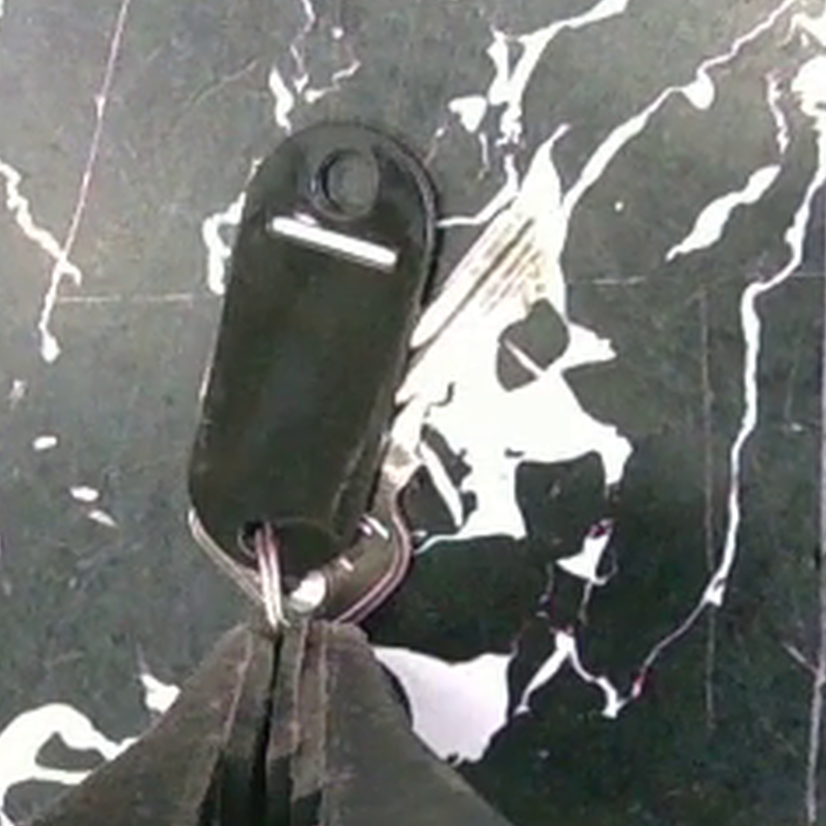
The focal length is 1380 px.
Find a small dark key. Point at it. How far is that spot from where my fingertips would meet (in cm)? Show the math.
Where the fingertips would meet: at (280, 648), depth ~ 14.9 cm
Small dark key: at (341, 208), depth ~ 14.2 cm
Ahead = object depth - fingertip depth = 14.2 - 14.9 = -0.7 cm
Right of the fingertips ~ 0.7 cm
Down from the fingertips ~ -4.6 cm
Total distance = sqrt(ahead**2 + right**2 + down**2) = sqrt((-0.7)**2 + 0.7**2 + (-4.6)**2) = 4.7 cm
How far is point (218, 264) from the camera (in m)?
0.151
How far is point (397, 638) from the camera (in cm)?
15.2
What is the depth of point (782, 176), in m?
0.127
